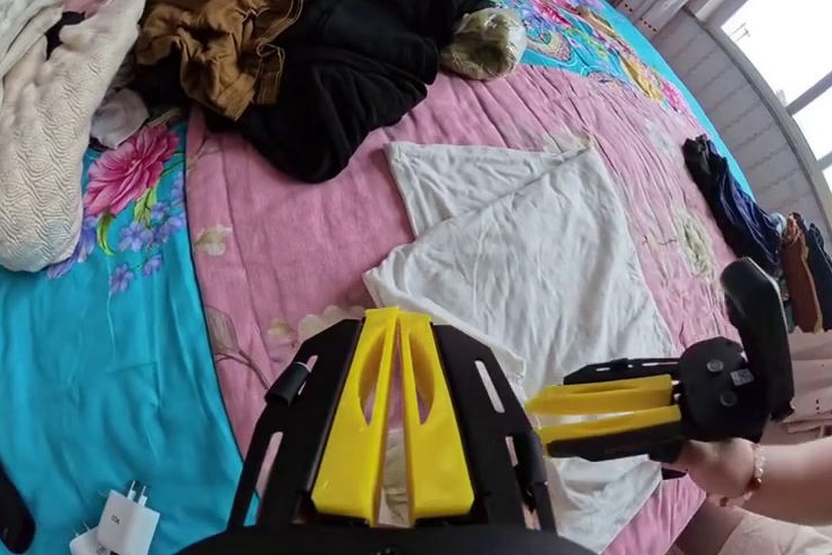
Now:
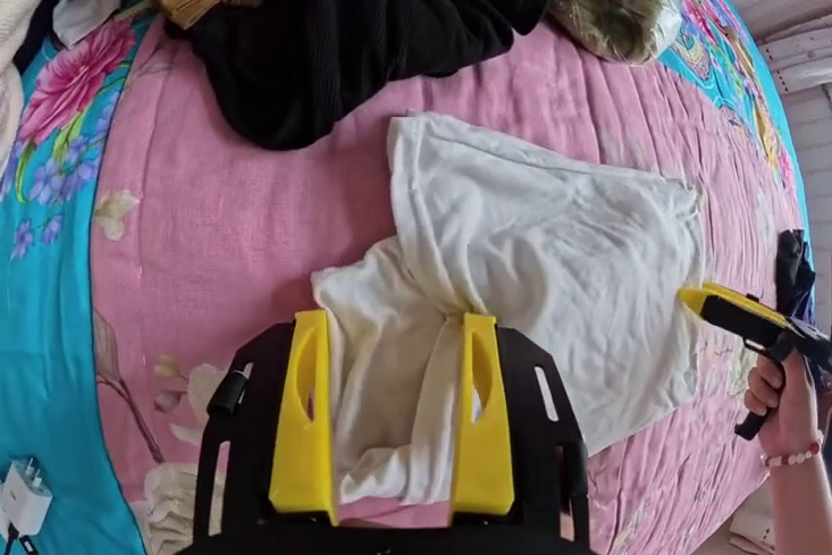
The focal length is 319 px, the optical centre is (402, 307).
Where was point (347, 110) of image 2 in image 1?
[352, 153]
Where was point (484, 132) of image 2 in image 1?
[429, 146]
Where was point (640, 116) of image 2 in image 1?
[522, 106]
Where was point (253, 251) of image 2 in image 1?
[323, 238]
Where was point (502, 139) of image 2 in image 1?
[441, 148]
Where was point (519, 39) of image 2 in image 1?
[429, 88]
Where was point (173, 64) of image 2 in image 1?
[222, 146]
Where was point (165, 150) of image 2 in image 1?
[241, 196]
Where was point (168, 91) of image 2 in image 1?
[228, 162]
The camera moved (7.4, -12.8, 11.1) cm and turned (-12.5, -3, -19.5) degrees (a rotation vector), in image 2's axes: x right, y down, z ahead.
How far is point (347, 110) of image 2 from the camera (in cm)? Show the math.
Same point in image 1: (352, 153)
Lens distortion: too large to triangulate
Depth by eye ≈ 19.4 cm
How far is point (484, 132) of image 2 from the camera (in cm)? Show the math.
Same point in image 1: (429, 146)
Lens distortion: too large to triangulate
Depth by eye ≈ 22.8 cm
